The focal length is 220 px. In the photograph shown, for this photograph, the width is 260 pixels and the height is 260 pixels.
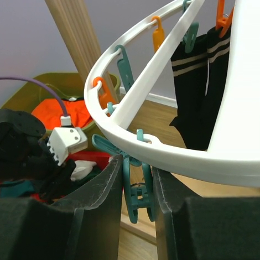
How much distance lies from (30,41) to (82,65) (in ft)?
2.029

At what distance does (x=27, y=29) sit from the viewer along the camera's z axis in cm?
79.2

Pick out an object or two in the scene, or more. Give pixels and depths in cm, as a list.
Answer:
- dangling teal clip (137, 193): 13.5 cm

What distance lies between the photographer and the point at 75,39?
0.292 m

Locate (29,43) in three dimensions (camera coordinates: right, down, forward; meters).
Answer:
(-0.362, -0.311, 0.808)

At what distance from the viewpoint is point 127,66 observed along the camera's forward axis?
0.837 ft

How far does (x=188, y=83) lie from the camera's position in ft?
1.162

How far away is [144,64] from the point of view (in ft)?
2.665

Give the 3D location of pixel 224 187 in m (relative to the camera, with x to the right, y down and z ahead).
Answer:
(0.243, 0.148, 0.536)

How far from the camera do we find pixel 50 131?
580 mm

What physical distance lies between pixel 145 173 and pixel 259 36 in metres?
0.104

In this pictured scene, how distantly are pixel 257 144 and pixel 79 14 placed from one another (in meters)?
0.278

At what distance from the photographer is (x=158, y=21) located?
0.295 metres

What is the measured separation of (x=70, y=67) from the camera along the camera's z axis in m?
0.979

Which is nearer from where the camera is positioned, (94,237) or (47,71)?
(94,237)

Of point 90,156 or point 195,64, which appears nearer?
point 195,64

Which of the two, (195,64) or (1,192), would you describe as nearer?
(195,64)

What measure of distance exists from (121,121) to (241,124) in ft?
0.251
